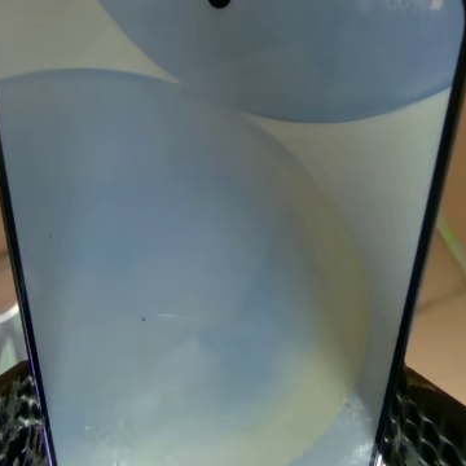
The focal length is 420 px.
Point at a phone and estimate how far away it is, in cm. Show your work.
Pixel: (221, 131)
Edges: (7, 233), (430, 233)
Span in pixels = 430 − 7 = 423 px
Real span ≈ 7.4 cm
Depth = focal length × real span ÷ span in pixels = 420 × 7.4 ÷ 423 = 7.3 cm
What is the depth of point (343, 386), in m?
0.08
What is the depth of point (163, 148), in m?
0.07
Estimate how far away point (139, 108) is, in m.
0.07
